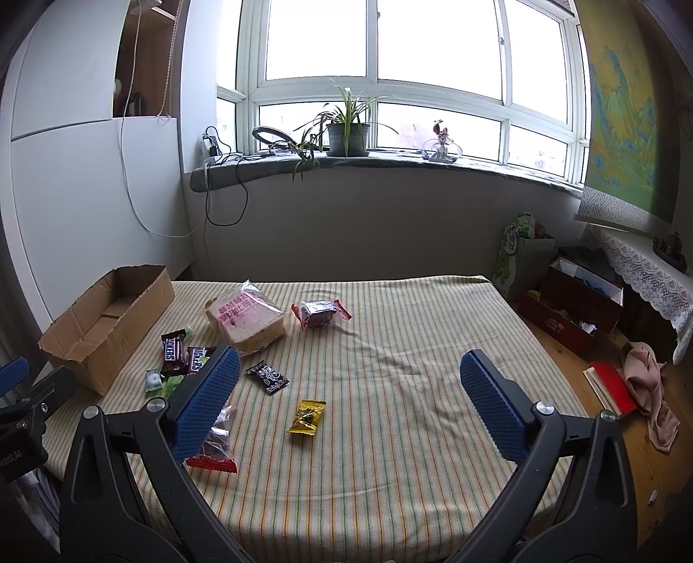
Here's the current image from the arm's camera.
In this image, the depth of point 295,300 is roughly 42 centimeters.
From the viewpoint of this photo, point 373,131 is 134 centimeters away.
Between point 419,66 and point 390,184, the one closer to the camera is point 390,184.
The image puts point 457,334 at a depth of 35 centimeters.
